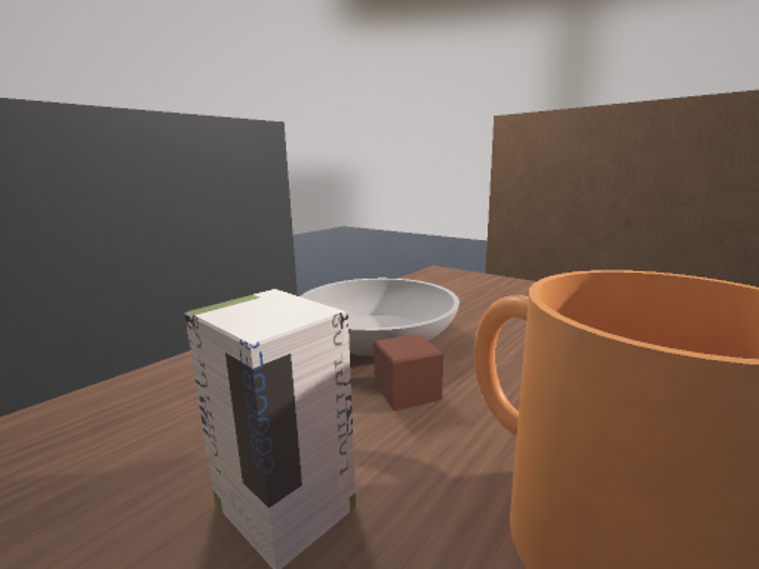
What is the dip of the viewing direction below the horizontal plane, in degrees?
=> 16 degrees.
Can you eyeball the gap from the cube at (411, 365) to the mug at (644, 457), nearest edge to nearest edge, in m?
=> 0.04 m.
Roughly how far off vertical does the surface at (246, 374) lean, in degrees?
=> 0 degrees.
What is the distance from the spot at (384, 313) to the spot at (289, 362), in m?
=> 0.25 m.
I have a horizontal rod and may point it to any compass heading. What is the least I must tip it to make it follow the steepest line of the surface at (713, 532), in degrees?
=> 90 degrees.
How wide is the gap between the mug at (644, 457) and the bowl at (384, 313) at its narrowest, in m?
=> 0.08 m.
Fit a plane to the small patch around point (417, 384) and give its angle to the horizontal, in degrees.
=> 90 degrees.
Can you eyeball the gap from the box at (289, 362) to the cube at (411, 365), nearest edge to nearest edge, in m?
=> 0.06 m.
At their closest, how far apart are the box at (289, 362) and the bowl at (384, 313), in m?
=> 0.09 m.
